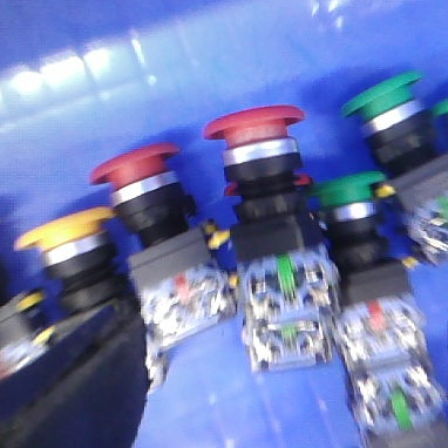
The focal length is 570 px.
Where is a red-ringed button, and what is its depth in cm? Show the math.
Location: (138, 163)
Opposite edges: (91, 182), (179, 149)
Apparent size = sqrt((179 - 91)^2 + (182 - 149)^2) = 94 px
Actual size ≈ 3.7 cm
Distance = focal length * actual size / apparent size = 570 * 3.7 / 94 = 22.4 cm
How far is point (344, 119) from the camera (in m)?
0.262
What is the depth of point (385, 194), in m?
0.239
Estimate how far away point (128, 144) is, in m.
0.252
